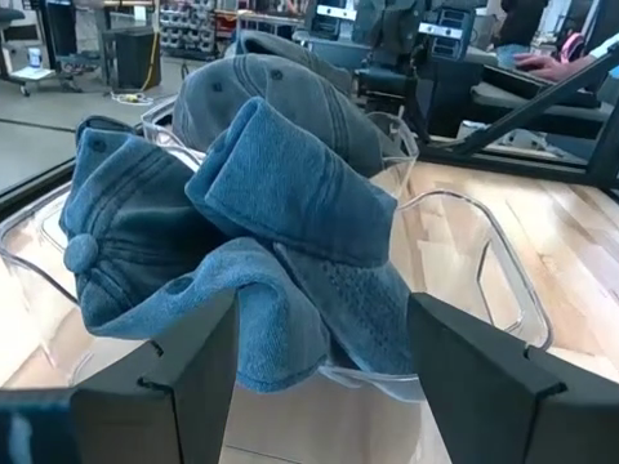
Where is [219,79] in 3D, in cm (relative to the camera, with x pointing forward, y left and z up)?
(31.1, 6.7, 11.4)

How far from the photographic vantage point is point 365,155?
0.323 metres

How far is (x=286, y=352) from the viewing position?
0.420ft

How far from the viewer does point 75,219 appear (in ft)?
0.563

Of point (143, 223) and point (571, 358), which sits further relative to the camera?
point (571, 358)

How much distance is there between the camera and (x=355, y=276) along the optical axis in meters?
0.181

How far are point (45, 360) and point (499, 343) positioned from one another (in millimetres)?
276

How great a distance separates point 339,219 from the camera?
17.4 cm

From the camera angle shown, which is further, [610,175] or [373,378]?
[610,175]

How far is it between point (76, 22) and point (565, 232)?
5195 mm

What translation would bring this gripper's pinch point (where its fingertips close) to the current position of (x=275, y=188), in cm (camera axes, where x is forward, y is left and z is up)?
(5.4, 1.9, 3.7)

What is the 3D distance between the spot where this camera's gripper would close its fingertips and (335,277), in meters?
0.067

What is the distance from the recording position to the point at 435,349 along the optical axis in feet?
0.298

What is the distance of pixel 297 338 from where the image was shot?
131 mm

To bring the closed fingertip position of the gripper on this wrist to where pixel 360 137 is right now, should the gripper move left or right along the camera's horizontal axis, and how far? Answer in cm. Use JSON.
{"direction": "right", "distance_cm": 3.3}

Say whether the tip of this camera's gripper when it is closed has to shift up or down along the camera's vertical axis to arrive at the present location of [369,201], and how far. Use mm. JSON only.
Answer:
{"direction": "up", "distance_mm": 33}

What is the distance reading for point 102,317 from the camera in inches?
5.95

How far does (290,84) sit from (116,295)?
0.672 ft

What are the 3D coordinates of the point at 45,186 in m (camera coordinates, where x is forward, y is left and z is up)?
(0.449, 0.293, 0.051)

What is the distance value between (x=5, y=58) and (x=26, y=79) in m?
0.249

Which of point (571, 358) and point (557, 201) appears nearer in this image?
point (571, 358)

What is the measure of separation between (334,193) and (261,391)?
0.082 metres

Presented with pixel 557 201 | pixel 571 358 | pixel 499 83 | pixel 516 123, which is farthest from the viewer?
pixel 499 83

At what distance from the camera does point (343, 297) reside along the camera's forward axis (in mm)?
176

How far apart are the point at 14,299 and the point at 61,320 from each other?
0.046m

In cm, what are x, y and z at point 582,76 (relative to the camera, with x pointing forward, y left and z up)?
(63.1, -40.2, 22.9)

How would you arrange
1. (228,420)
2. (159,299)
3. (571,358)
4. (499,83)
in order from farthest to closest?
(499,83) → (571,358) → (228,420) → (159,299)
